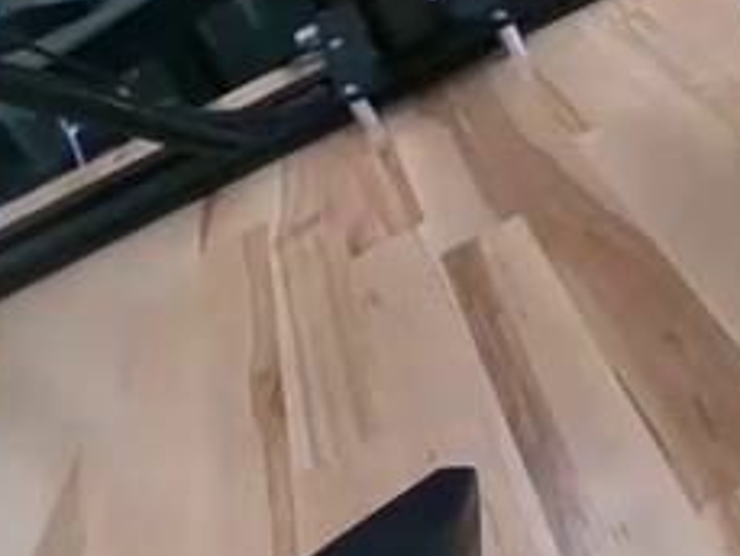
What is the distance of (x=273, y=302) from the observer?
570mm

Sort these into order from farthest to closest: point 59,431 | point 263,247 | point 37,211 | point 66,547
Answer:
point 37,211 → point 263,247 → point 59,431 → point 66,547

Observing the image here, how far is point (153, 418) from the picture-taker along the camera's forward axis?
53.1 centimetres

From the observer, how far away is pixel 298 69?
0.832 metres

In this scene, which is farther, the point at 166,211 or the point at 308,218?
the point at 166,211

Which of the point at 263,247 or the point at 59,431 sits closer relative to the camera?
the point at 59,431

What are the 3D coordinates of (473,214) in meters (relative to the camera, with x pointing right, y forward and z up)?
(0.054, 0.540, 0.032)

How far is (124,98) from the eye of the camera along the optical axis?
28.43 inches

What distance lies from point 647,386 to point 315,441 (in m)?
0.148

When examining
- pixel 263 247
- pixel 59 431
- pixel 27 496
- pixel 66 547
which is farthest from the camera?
pixel 263 247

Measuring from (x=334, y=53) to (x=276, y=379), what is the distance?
1.056 feet

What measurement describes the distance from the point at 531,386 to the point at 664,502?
3.67 inches

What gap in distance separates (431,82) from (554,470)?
41.4 cm

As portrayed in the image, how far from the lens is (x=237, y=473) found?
458 mm

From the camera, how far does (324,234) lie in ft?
1.989

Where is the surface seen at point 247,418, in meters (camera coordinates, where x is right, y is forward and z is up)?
(-0.052, 0.490, -0.064)

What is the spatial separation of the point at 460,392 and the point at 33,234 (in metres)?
0.451

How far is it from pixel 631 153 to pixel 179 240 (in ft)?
1.028

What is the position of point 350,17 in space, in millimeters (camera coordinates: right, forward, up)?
(-10, 782, 187)

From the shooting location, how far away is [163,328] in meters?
0.609

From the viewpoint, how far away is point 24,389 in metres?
0.633

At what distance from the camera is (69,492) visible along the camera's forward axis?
51.3 centimetres

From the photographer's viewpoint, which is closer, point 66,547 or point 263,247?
point 66,547
